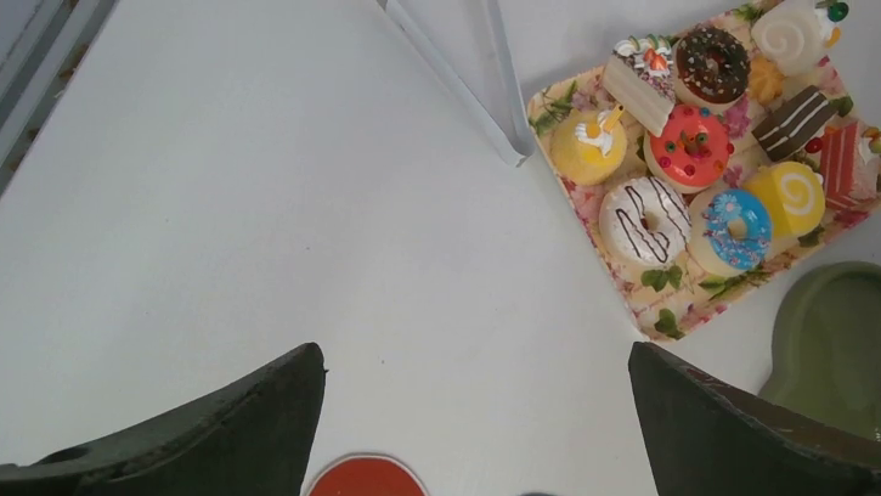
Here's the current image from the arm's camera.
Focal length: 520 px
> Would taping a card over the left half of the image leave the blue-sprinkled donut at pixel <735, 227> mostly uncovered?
yes
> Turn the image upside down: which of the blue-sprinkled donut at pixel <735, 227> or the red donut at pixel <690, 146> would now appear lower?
the red donut
